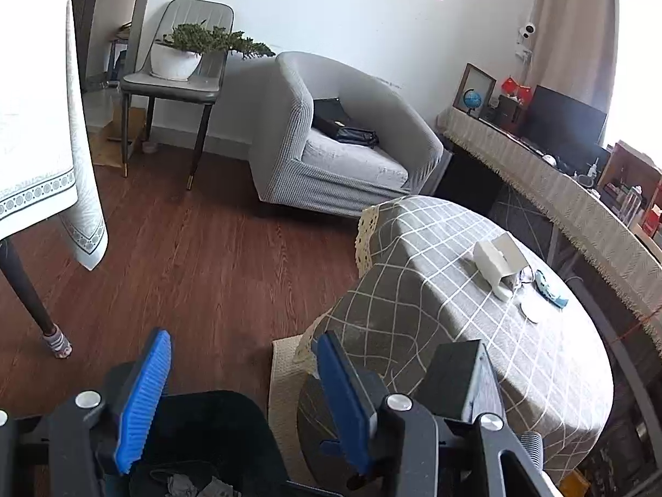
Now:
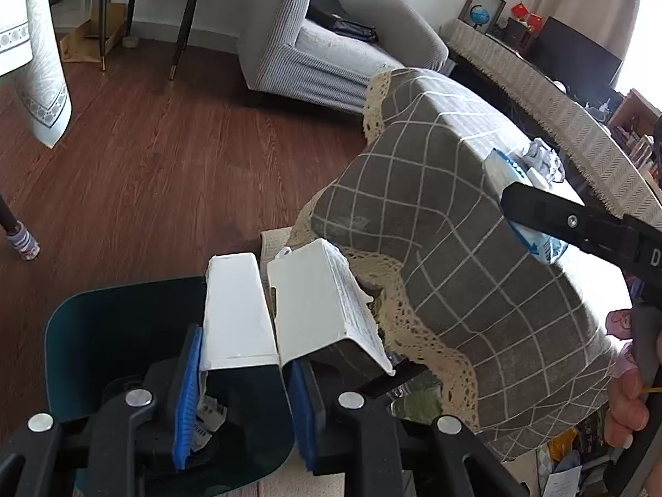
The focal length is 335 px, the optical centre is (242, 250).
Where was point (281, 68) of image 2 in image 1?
[290, 181]
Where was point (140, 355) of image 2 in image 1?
[166, 448]
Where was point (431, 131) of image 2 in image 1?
[402, 275]
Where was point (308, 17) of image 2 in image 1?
[314, 127]
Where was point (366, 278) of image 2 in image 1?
hidden
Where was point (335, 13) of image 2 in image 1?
[338, 120]
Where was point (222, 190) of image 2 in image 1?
[237, 301]
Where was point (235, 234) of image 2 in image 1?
[249, 342]
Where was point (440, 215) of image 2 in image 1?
[410, 339]
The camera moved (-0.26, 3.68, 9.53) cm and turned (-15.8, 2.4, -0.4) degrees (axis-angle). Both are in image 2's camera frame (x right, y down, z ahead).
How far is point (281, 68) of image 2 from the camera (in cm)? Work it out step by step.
Same point in image 1: (290, 181)
Lens distortion: too large to triangulate
Depth ≈ 99.1 cm
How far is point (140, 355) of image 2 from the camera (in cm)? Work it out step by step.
Same point in image 1: (166, 448)
Lens distortion: too large to triangulate
Depth ≈ 47.9 cm
